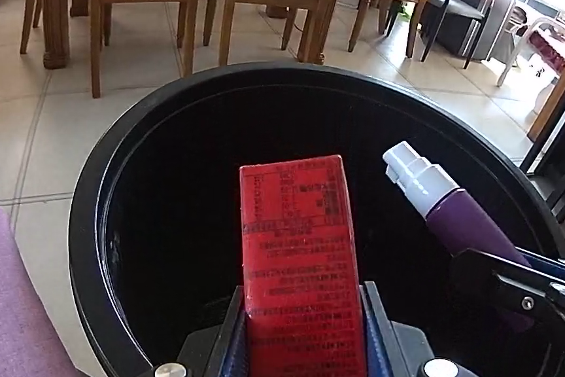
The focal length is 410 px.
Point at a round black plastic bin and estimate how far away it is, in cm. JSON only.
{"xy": [119, 167], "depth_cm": 18.2}
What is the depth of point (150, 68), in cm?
166.2
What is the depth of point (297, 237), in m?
0.11
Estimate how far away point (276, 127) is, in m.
0.29
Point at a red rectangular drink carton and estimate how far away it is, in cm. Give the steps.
Position in the image: (302, 304)
Endpoints: (248, 315), (361, 304)
Size in the image = sqrt((361 - 248)^2 + (315 - 304)^2) = 114 px
Physical size ≈ 2.9 cm
Depth = focal length * physical size / size in the image = 410 * 2.9 / 114 = 10.4 cm
